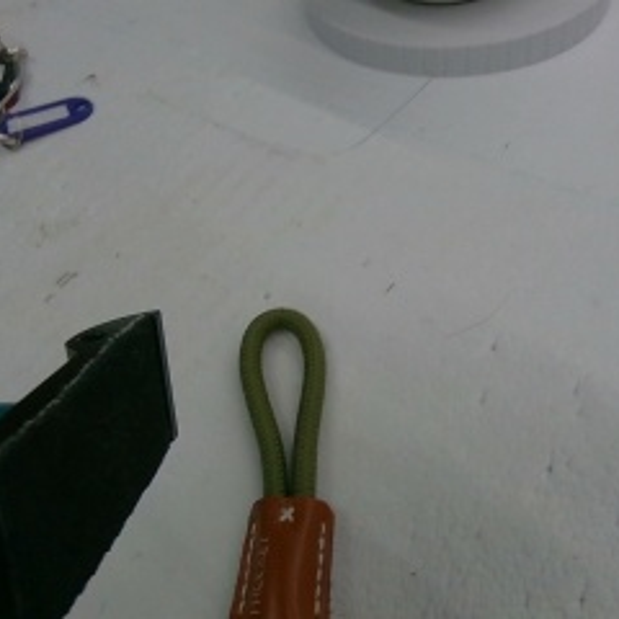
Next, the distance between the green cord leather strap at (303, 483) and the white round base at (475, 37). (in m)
0.215 m.
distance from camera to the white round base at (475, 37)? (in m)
0.261 m.
